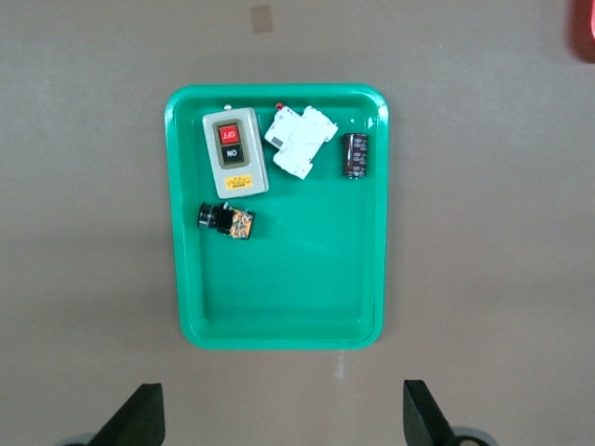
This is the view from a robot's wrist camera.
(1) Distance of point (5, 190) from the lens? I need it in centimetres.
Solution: About 53.9 cm.
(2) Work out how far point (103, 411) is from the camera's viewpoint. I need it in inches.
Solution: It's about 23.3 in away.
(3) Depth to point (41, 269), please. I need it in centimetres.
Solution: 55.6 cm from the camera.
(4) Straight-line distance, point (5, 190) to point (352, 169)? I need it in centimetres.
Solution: 44.9 cm
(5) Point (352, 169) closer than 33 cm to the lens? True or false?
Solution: false
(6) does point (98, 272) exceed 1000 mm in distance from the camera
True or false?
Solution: false
